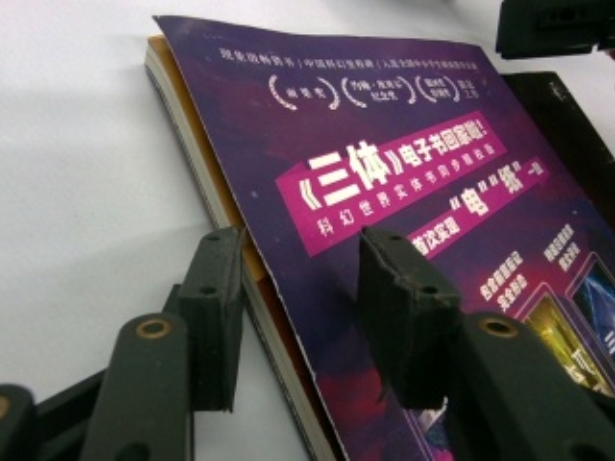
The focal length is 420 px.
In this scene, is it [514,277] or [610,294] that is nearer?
[514,277]

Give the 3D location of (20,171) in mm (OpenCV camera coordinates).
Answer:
(-72, -15, 97)

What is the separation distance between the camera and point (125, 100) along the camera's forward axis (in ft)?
0.402

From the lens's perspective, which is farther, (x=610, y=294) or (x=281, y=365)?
(x=610, y=294)

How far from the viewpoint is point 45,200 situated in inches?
3.83

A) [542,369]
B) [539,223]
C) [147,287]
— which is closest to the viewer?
[542,369]

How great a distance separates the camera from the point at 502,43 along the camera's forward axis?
20.1cm

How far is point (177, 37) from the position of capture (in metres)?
0.122

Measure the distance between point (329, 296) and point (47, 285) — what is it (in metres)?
0.065

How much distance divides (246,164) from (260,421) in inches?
2.65

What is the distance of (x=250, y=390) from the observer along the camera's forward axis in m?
0.103

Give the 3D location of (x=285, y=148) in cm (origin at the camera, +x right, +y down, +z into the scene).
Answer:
(-0.7, -2.5, 12.8)

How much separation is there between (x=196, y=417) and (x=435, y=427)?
0.178ft

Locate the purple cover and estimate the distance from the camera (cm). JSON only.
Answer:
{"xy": [398, 193], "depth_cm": 14.6}

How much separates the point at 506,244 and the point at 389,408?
0.305 feet

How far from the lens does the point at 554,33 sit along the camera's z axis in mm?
193

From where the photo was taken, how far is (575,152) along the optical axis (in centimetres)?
24.1

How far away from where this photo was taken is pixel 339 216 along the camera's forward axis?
127 millimetres
